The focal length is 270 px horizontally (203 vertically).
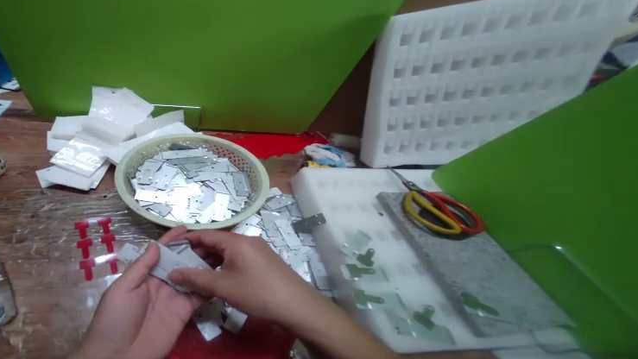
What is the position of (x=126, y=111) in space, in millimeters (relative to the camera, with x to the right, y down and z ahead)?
(-330, -167, 406)

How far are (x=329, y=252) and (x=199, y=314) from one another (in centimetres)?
21.4

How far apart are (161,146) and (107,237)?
0.214m

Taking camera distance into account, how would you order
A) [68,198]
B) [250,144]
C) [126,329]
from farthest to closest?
1. [250,144]
2. [68,198]
3. [126,329]

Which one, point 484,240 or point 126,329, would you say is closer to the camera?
point 126,329

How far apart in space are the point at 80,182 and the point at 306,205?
39.3 centimetres

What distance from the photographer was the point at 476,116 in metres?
0.612

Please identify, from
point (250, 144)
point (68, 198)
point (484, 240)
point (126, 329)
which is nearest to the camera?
point (126, 329)

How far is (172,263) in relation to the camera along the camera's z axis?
242 mm

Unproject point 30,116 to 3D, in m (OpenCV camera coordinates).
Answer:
(-0.587, -0.183, 0.395)

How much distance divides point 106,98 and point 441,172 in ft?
2.068

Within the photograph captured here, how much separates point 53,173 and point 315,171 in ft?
1.530

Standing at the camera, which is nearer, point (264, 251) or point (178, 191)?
point (264, 251)

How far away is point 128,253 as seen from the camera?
0.224 meters

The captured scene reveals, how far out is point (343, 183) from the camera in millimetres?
539

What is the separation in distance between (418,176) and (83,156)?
2.058 feet

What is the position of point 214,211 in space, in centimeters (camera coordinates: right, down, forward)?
(-14.6, 6.7, 39.1)

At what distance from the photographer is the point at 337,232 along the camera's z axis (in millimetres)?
458

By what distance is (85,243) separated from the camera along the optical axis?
1.012ft

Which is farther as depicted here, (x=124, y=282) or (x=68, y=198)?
(x=68, y=198)

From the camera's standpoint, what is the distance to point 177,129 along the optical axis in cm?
48.5

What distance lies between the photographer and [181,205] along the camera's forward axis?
0.371 m

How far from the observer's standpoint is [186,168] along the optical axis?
1.350ft
